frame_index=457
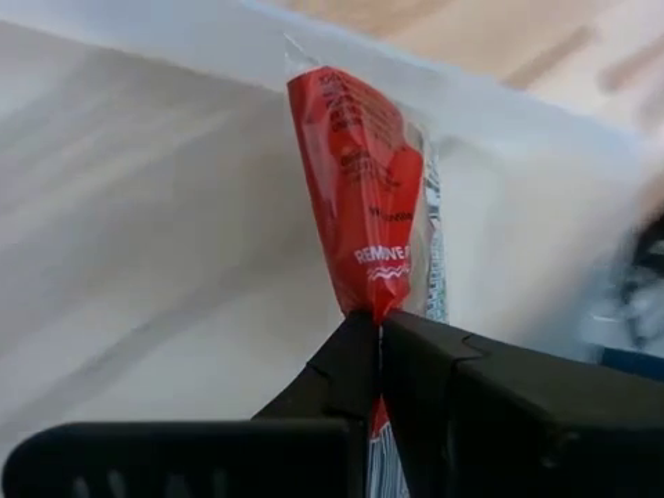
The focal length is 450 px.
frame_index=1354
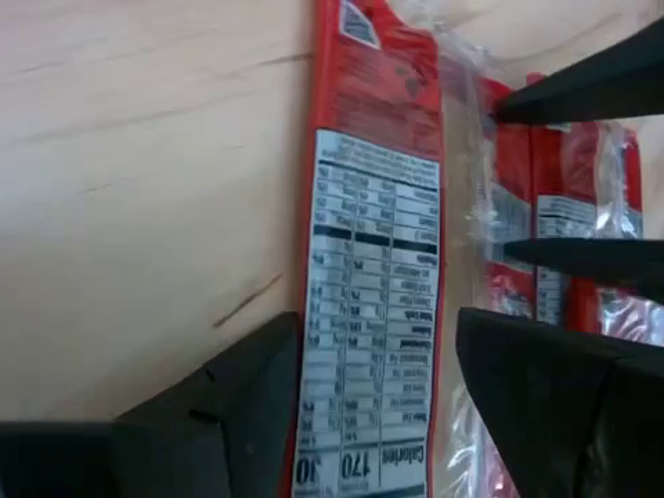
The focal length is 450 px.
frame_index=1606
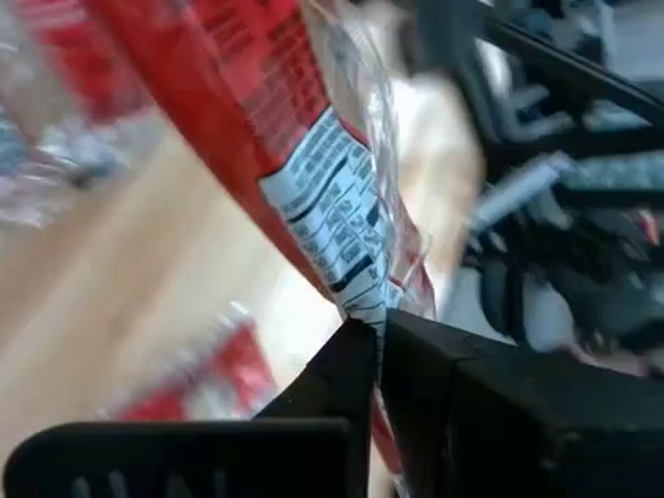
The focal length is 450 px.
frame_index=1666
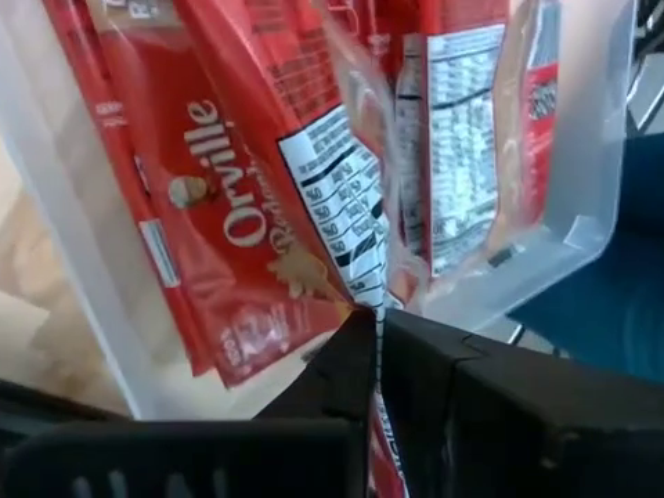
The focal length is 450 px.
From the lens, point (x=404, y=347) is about 0.083 meters away.
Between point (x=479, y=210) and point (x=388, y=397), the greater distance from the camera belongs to point (x=479, y=210).
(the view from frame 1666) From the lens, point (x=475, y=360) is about 0.063 meters away.
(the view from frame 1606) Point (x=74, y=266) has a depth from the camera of 0.216 meters.
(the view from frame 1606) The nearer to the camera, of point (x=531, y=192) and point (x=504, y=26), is point (x=504, y=26).
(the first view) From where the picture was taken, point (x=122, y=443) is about 0.035 meters away.
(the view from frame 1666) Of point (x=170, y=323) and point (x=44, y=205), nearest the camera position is point (x=44, y=205).
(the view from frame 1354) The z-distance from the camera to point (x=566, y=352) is 0.072 meters.
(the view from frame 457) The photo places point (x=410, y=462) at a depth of 0.076 meters.
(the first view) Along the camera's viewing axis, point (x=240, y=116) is 0.172 meters out.
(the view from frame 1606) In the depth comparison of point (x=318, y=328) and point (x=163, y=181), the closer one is point (x=163, y=181).
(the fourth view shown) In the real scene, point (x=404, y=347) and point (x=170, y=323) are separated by 0.148 meters, point to point.
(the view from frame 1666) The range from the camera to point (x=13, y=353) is 0.168 meters.
